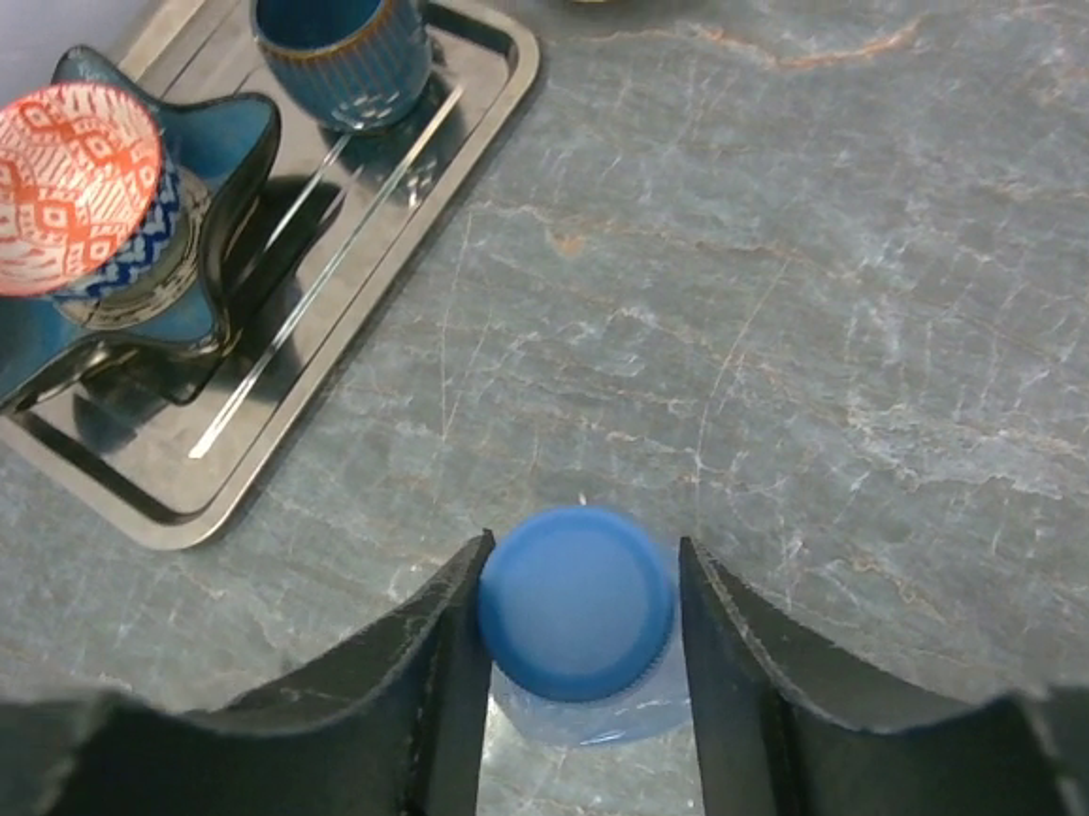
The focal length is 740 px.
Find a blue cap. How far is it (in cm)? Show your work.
Position in the image: (575, 594)
Endpoints: (576, 507), (576, 701)
Span in pixels = 701 - 507 = 194 px
True span ~ 3.1 cm
Distance = focal length * true span / span in pixels = 740 * 3.1 / 194 = 11.8 cm
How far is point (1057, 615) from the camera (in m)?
0.309
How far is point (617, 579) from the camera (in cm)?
12.0
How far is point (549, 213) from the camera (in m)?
0.392
